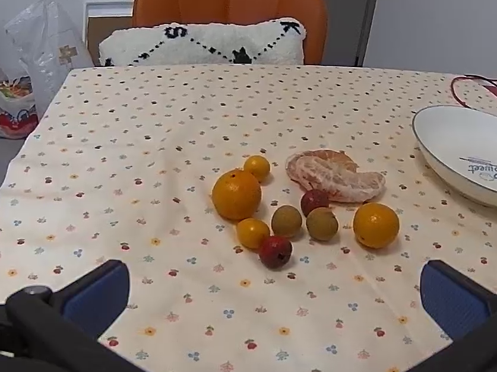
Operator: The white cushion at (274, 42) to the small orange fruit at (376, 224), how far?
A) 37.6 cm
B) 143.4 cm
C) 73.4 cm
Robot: C
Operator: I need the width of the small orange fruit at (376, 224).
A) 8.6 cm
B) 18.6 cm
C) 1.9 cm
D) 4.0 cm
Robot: D
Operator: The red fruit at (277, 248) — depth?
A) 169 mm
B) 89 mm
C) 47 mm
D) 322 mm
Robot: D
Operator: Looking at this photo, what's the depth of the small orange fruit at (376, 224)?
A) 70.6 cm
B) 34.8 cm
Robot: B
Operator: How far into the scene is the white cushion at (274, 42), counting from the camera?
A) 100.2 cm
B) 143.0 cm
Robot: A
